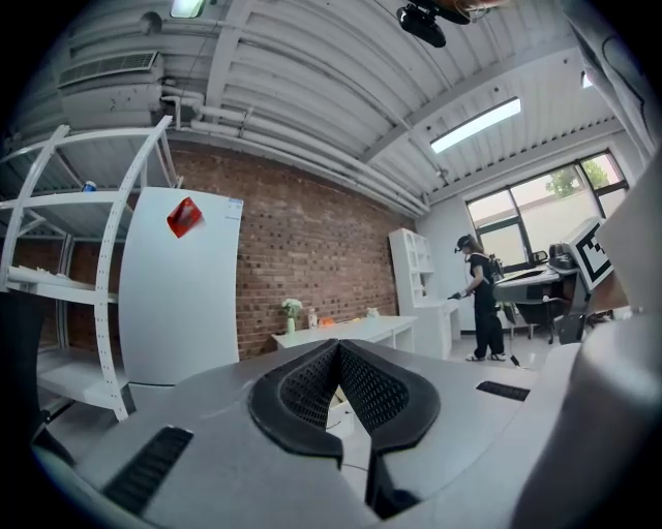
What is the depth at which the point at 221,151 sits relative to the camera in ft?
3.826

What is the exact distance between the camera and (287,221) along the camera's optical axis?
1479 millimetres

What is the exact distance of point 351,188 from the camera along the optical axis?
2.184m

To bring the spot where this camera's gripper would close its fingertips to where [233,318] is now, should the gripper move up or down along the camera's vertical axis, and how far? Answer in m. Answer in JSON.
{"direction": "down", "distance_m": 0.178}

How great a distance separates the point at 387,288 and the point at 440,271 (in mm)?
1389

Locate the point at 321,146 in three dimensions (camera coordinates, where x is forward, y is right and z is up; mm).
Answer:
(1380, -153, 1210)

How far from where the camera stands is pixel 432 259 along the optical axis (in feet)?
9.121

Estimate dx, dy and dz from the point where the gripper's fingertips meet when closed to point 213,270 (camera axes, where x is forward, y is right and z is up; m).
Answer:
(0.449, -0.521, 0.027)

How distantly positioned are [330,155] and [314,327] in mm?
1994

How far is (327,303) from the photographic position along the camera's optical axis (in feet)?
5.129

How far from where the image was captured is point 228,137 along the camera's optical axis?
1.041 metres

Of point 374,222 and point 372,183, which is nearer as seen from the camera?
point 372,183

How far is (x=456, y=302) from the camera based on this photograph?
7.919 feet

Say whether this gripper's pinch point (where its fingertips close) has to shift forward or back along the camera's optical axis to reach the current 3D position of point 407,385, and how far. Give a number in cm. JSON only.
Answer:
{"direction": "back", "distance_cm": 6.1}

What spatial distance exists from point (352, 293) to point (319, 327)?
577 millimetres

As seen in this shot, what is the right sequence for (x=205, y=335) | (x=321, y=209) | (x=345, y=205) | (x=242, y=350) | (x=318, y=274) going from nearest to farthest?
(x=205, y=335) < (x=242, y=350) < (x=318, y=274) < (x=321, y=209) < (x=345, y=205)

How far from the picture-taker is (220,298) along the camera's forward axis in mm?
556

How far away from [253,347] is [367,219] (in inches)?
82.52

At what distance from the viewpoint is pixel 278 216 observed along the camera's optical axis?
4.699 ft

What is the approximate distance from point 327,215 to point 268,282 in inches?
40.33

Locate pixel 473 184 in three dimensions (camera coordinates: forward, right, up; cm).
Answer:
(215.9, 253.8, 147.7)

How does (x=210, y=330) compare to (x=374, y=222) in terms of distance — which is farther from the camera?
(x=374, y=222)

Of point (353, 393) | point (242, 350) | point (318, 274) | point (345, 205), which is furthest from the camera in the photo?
point (345, 205)

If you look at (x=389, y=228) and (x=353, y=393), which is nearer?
(x=353, y=393)

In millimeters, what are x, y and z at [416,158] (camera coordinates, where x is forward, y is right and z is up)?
(1973, 1223, 1613)

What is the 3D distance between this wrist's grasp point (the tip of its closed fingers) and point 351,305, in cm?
169.3

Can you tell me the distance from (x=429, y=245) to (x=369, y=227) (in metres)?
1.462
